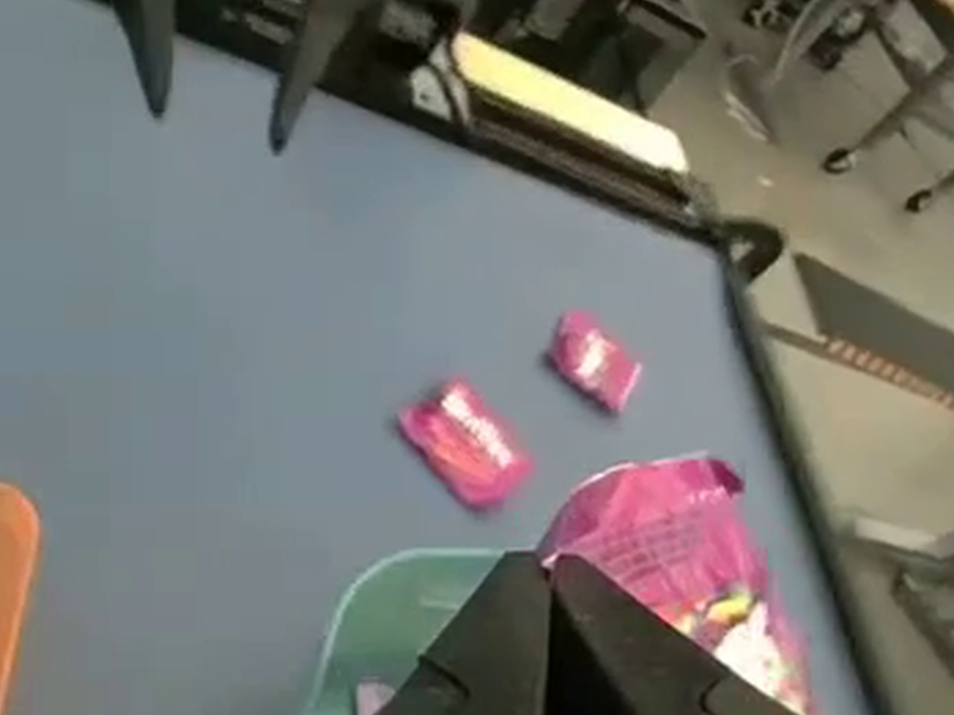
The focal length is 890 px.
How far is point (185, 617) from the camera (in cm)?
40.5
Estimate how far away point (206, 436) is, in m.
0.46
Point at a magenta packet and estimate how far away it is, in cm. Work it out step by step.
Position in the image: (464, 439)
Edge pixels: (427, 397), (508, 494)
Size in pixels = √((508 − 427)² + (494 − 397)²) = 126 px
Actual size ≈ 7.8 cm
Distance from the camera = focal length × actual size / size in pixels = 890 × 7.8 / 126 = 55.1 cm
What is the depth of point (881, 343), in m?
3.03
